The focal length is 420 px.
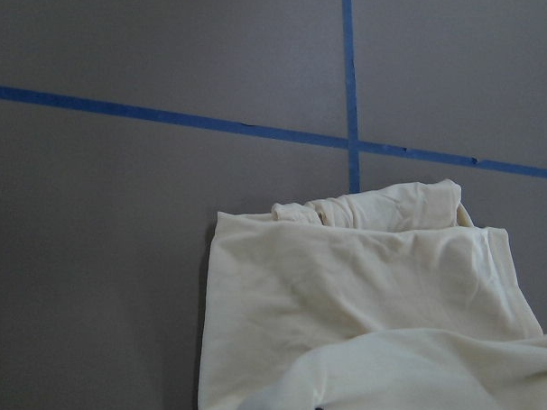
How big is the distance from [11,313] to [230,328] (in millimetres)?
143

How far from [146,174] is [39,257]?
0.092m

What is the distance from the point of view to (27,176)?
0.961 ft

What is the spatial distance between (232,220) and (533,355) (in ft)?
0.762

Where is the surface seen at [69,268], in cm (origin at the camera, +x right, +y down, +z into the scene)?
(-13.9, 4.3, 28.5)

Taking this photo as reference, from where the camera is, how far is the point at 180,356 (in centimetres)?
29.0

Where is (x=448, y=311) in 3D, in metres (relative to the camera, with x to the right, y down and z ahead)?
(0.145, 0.088, 0.348)

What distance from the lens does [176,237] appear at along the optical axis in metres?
0.310

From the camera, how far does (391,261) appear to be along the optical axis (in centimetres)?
34.3

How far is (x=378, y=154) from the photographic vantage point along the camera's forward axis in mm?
377

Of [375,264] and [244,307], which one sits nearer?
[244,307]

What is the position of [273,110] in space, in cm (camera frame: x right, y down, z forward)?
(0.0, -8.1, 35.9)

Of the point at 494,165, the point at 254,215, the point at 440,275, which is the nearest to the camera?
the point at 254,215

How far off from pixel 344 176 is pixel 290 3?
17.3 cm

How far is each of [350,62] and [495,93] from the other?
16.3cm

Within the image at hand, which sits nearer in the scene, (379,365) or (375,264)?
(379,365)

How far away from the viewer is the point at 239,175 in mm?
336

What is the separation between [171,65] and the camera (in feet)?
1.130

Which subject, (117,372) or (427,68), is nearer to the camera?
(117,372)

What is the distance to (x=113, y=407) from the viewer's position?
27.1 centimetres

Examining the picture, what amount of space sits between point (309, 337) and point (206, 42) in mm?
256

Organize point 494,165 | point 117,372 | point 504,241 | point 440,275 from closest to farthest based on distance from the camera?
1. point 117,372
2. point 440,275
3. point 504,241
4. point 494,165

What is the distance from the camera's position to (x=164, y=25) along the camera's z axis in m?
0.352
